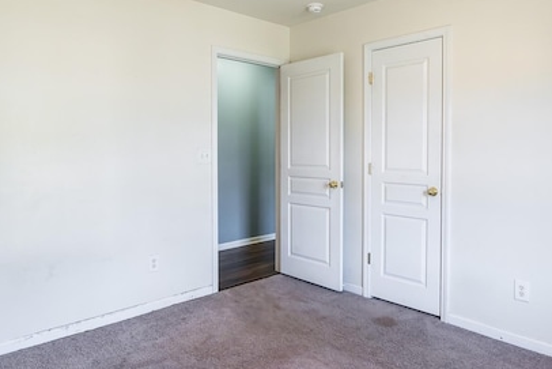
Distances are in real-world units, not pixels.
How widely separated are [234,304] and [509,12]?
2.90 m

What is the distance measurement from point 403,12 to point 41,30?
257 centimetres

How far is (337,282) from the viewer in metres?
3.55

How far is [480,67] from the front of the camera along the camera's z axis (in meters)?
2.64

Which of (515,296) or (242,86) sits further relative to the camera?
(242,86)

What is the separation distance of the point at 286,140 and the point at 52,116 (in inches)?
79.7

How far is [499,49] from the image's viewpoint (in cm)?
255

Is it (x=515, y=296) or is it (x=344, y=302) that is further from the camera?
(x=344, y=302)

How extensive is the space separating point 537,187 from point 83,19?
3199 mm

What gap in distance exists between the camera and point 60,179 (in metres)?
2.72

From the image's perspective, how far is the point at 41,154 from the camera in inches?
104

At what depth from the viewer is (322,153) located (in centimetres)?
360

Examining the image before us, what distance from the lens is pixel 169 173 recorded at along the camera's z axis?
3.26 meters

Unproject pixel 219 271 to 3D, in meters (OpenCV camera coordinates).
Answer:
(-0.58, 0.90, 4.24)

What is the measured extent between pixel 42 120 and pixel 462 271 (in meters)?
3.04

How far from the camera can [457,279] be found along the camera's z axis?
9.35 feet

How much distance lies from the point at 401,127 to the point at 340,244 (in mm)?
1138

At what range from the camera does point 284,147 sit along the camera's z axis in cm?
396

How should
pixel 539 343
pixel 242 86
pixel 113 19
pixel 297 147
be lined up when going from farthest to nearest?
1. pixel 242 86
2. pixel 297 147
3. pixel 113 19
4. pixel 539 343

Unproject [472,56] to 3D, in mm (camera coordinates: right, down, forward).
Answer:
(1357, -883, 2680)

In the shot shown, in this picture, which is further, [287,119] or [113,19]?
[287,119]

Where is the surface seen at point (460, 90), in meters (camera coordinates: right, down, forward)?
(1.30, -0.66, 2.75)

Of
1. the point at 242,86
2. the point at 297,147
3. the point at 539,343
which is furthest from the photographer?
the point at 242,86
